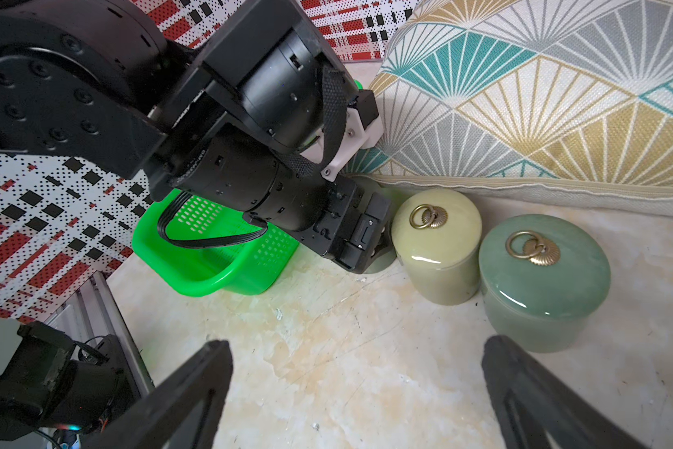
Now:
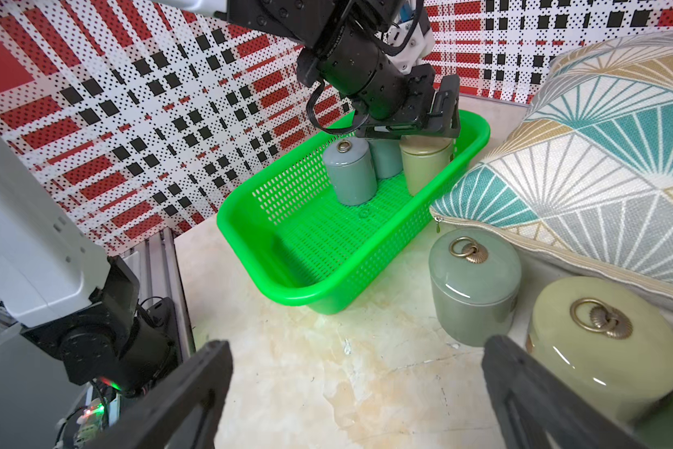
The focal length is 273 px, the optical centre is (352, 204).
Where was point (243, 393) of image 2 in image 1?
hidden
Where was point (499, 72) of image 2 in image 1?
[383, 32]
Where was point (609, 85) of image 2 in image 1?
[421, 31]
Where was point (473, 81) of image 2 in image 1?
[364, 46]
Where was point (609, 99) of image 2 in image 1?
[419, 44]
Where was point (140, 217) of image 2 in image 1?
[61, 270]
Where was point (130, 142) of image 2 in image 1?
[21, 197]
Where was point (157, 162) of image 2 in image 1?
[61, 210]
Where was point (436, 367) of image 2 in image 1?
[350, 302]
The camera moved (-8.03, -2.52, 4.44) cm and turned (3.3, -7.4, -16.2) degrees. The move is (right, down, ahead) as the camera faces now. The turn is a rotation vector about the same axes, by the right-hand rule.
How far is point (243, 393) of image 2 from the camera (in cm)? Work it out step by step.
Match in image 1: hidden, so can't triangulate
Depth ~ 30.6 cm
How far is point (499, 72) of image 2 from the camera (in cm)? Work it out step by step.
Match in image 1: (383, 32)
Lens distortion: small, but non-square pixels can throw off triangulation
Depth ~ 63.0 cm
